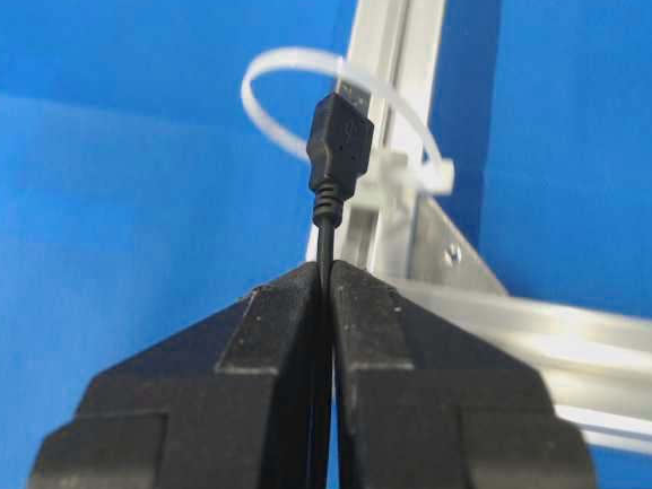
[request] distance camera the spot at pixel column 53, row 99
(in meters) Round it.
[reply] Roughly 0.27 metres.
[request] How far are the spot at pixel column 436, row 122 and the spot at pixel column 53, row 99 from each other, in meters? Round it.
[reply] Roughly 0.14 metres.
[request] camera distance: the spot at pixel column 436, row 122 less than the spot at pixel column 497, row 374? Write 1 for yes and 0 for no.
[reply] 0
[request] In terms of distance from the camera, does the spot at pixel column 450, row 37 exceed the spot at pixel column 205, row 259? Write 1 for yes and 0 for no.
[reply] 1
[request] Which is at less depth: the spot at pixel column 432, row 254 or the spot at pixel column 125, row 428?
[reply] The spot at pixel column 125, row 428.
[request] Please give distance of the spot at pixel column 450, row 37 from the spot at pixel column 125, row 428. (in meters) Round it.
[reply] Roughly 0.24 metres.
[request] how far is it the spot at pixel column 497, row 374 to the spot at pixel column 205, row 259
(in meters) Round it.
[reply] Roughly 0.17 metres.
